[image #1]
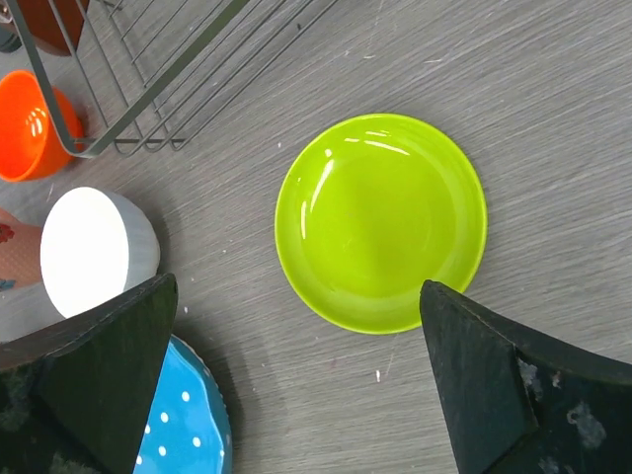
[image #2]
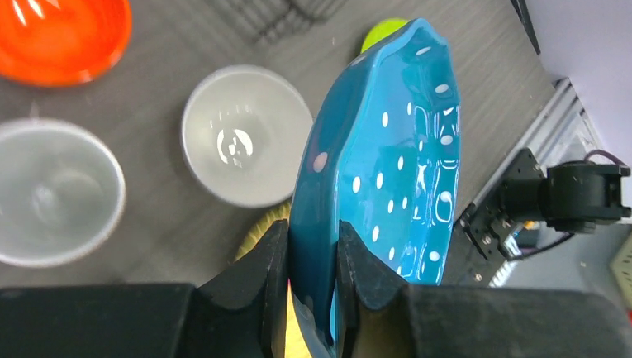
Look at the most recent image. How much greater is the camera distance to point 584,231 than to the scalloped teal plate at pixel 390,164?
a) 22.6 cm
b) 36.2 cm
a

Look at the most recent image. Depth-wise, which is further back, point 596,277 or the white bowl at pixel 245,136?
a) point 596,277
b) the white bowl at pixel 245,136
a

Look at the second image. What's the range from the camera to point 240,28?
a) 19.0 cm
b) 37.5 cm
b

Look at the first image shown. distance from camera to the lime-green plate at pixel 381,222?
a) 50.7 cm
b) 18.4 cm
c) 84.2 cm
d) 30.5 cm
d

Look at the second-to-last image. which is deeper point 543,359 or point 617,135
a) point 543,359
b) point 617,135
b

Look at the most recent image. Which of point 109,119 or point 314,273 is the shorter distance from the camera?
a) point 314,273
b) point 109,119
a

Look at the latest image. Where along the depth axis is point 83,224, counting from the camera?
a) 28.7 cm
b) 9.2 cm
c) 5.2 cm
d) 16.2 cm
a

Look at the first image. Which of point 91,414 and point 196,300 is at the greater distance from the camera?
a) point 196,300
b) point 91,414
a

